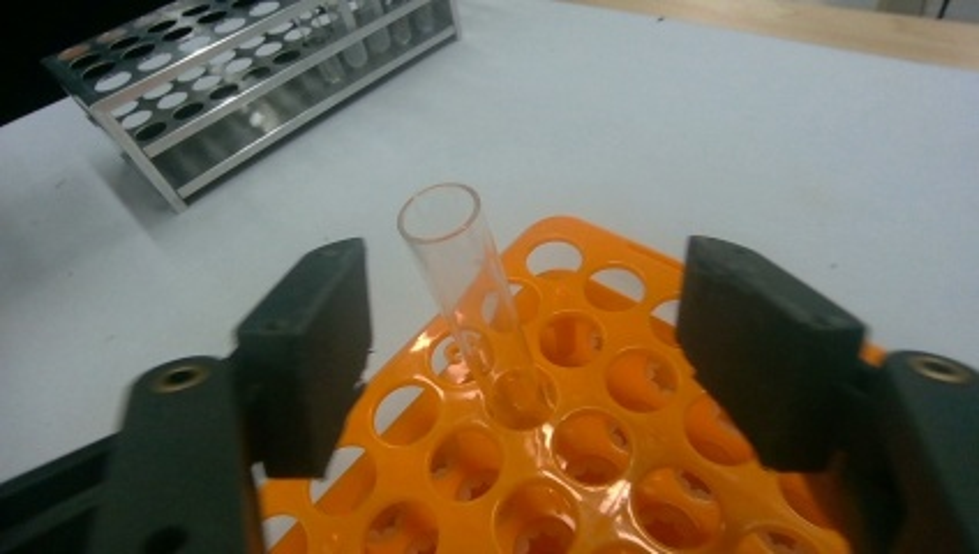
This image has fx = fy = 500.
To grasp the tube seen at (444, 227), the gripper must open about 14 mm.
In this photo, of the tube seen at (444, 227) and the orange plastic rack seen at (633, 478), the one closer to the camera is the tube.
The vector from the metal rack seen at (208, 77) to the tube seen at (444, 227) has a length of 276 mm.
